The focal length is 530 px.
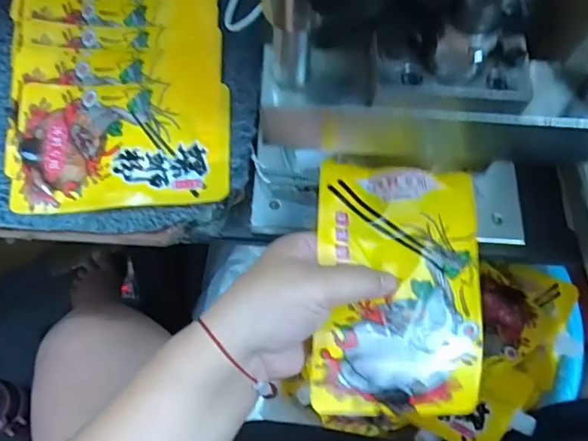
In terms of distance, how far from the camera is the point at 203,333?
0.310 m

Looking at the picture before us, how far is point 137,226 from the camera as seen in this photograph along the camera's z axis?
1.349 ft

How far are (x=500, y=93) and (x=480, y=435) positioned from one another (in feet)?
1.209

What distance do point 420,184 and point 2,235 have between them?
0.326 meters

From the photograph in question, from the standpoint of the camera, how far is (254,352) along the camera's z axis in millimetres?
318

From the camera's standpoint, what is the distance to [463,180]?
0.387m

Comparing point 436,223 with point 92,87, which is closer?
point 436,223

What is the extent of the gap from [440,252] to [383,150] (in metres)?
0.089

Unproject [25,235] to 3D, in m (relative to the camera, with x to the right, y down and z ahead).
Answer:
(-0.217, 0.012, 0.419)

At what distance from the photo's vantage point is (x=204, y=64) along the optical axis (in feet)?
1.547

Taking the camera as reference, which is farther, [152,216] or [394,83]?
[152,216]

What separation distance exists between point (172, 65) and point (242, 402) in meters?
0.301

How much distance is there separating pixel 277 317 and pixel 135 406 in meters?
0.096

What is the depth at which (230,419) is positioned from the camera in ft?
1.049

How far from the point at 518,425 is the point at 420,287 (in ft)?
0.844

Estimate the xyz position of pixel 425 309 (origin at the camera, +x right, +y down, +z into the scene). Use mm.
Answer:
(87, 60, 353)

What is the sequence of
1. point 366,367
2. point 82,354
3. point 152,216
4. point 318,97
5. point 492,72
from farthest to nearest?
point 82,354 → point 152,216 → point 366,367 → point 318,97 → point 492,72

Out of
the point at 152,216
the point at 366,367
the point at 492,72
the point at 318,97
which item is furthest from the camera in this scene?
the point at 152,216

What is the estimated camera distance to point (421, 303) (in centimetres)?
35.3

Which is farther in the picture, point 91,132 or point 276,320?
point 91,132

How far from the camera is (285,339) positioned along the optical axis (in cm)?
32.2

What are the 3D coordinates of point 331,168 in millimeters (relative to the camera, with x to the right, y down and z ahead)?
(27, -37, 376)

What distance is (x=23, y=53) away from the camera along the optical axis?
0.455 meters
